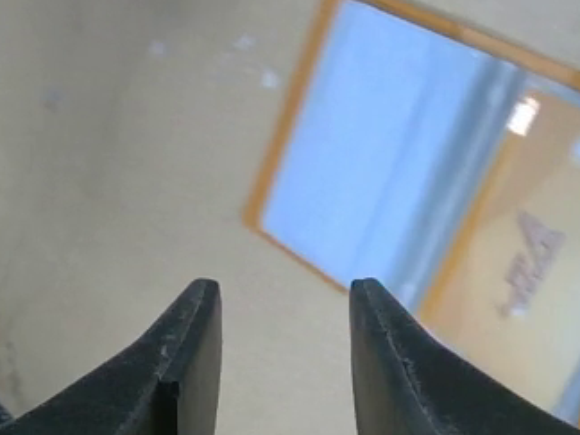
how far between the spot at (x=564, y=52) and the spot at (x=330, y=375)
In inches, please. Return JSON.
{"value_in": 5.6}
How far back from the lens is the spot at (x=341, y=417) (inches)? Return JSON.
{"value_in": 11.6}
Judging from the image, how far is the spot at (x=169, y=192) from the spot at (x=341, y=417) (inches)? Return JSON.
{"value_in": 5.0}
